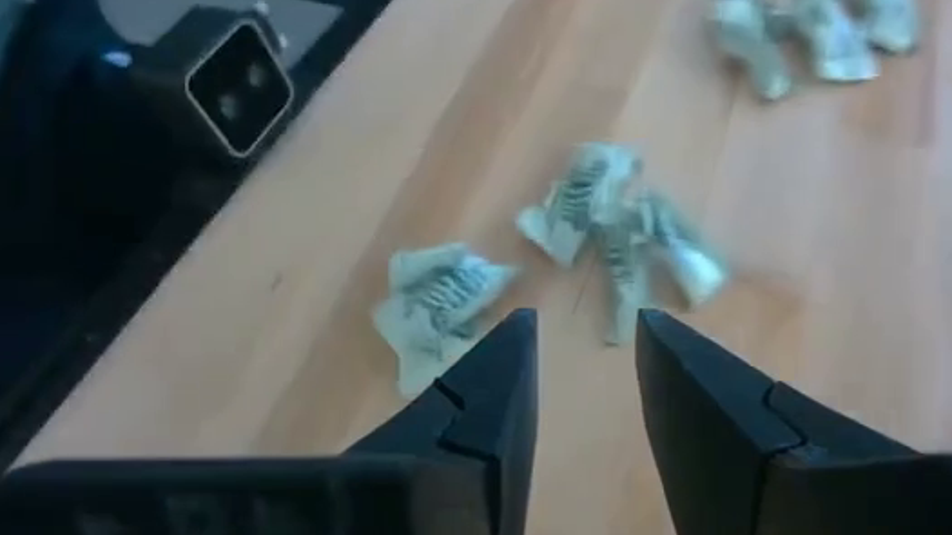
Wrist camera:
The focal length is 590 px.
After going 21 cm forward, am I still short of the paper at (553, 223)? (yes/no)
no

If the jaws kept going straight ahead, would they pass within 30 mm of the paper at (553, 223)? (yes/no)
yes

